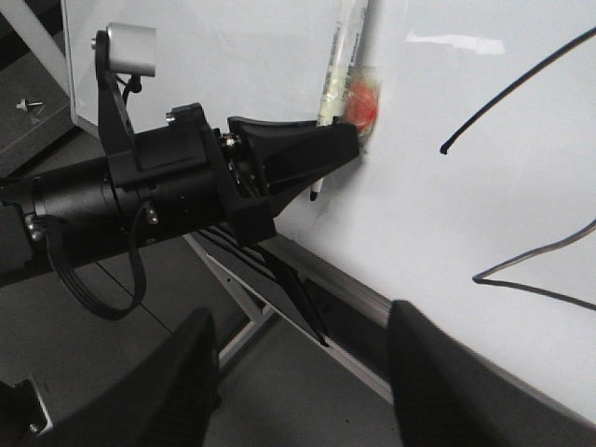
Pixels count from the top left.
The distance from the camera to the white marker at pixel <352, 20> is 0.256 meters.
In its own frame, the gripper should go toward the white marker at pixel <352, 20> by 0.030 meters to the right and 0.082 meters up.
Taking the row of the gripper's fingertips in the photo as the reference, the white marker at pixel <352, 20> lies above it.
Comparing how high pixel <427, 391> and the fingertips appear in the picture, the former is lower.
